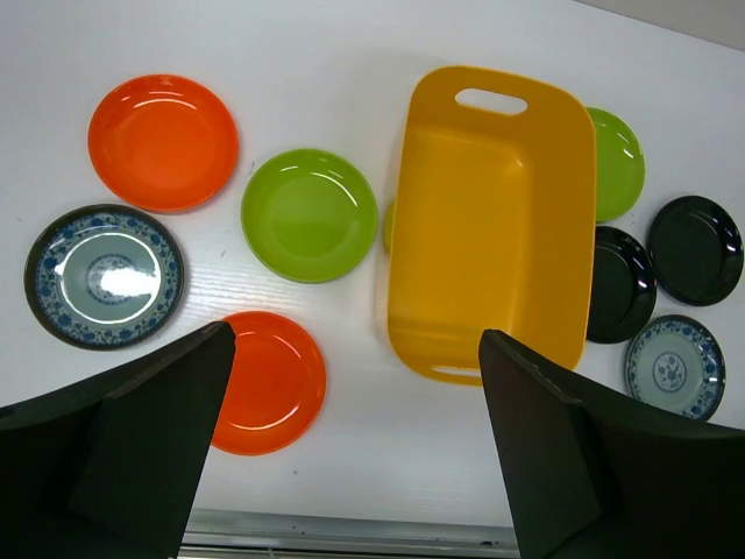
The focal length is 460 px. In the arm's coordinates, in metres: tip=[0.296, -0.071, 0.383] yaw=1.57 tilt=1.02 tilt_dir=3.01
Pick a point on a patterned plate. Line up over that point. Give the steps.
Patterned plate: pixel (105, 267)
Going straight down, the gripper lands at: (295, 338)
Offset right in the image: about -0.201 m
Offset up in the image: about 0.071 m
Image right, in the arm's axes = (cos(yaw), sin(yaw)) = (cos(1.57), sin(1.57)) = (0.001, 1.000)
Image up, in the arm's axes = (-sin(yaw), cos(yaw)) = (-1.000, 0.001)
Move = offset right * image right + offset up * image up = -0.201 * (0.001, 1.000) + 0.071 * (-1.000, 0.001) = (-0.071, -0.201) m
New position = tip + move = (0.296, -0.071) + (-0.071, -0.201) = (0.225, -0.272) m
Distance to move = sqrt((-0.071)^2 + (-0.201)^2) = 0.213 m
Lined up before the move (within 0.02 m)? 0.213 >= 0.02, so no
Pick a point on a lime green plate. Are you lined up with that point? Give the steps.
Lime green plate: pixel (309, 210)
Going straight down, the gripper lands at: (295, 338)
Offset right in the image: about 0.010 m
Offset up in the image: about 0.145 m
Image right, in the arm's axes = (cos(yaw), sin(yaw)) = (cos(1.57), sin(1.57)) = (0.001, 1.000)
Image up, in the arm's axes = (-sin(yaw), cos(yaw)) = (-1.000, 0.001)
Move = offset right * image right + offset up * image up = 0.010 * (0.001, 1.000) + 0.145 * (-1.000, 0.001) = (-0.145, 0.010) m
New position = tip + move = (0.296, -0.071) + (-0.145, 0.010) = (0.151, -0.061) m
Distance to move = sqrt((-0.145)^2 + 0.010^2) = 0.145 m
Lined up (within 0.02 m)? 0.145 >= 0.02, so no
